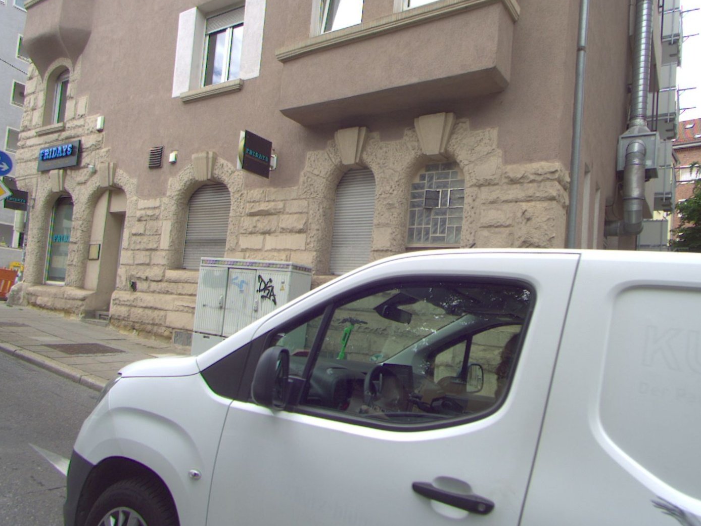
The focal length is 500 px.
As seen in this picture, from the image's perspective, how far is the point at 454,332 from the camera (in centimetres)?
301

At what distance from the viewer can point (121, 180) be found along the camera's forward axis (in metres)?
11.7

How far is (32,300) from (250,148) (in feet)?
27.3

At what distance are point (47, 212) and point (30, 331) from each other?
199 inches

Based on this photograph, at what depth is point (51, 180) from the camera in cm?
1336

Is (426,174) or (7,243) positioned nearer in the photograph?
(426,174)

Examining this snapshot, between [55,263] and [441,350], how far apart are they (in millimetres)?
13529

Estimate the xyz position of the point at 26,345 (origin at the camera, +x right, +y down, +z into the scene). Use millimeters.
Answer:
(-5186, 1286, 8332)

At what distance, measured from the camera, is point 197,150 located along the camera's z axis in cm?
1020

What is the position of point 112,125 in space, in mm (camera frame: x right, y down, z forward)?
(-5520, -3060, 12195)

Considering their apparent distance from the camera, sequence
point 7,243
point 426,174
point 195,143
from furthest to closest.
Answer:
1. point 7,243
2. point 195,143
3. point 426,174

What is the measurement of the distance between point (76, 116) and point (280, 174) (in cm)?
738

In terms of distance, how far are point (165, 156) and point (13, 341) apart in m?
4.41

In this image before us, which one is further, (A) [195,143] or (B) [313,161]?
(A) [195,143]

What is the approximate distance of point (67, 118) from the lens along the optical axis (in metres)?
13.4

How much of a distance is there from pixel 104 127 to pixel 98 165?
910mm

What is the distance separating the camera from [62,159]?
42.6 feet

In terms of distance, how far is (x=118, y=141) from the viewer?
11.9 meters

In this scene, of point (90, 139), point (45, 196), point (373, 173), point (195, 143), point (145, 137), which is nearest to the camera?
point (373, 173)

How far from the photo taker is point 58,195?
13.6m

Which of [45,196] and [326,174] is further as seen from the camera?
[45,196]

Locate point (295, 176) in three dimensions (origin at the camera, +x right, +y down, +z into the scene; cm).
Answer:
(-91, -139, 858)

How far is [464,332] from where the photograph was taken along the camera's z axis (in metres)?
2.99
